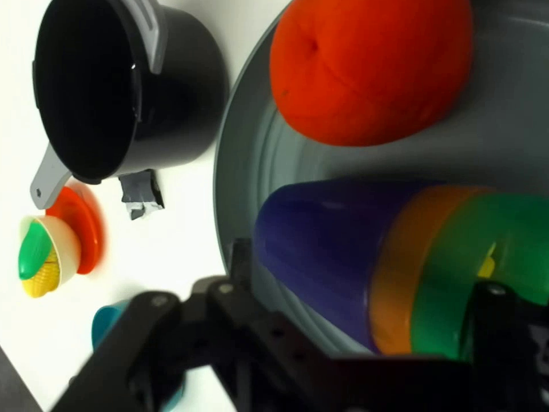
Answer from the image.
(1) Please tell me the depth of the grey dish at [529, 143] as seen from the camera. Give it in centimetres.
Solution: Approx. 18.7 centimetres
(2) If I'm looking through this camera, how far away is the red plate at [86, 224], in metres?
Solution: Approx. 0.408 metres
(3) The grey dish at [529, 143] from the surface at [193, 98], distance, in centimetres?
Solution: Approx. 17.5 centimetres
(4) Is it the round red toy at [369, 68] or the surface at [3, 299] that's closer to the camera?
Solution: The round red toy at [369, 68]
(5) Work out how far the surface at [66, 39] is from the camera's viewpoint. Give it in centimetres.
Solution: Approx. 27.2 centimetres
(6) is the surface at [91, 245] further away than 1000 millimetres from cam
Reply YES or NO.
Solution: NO
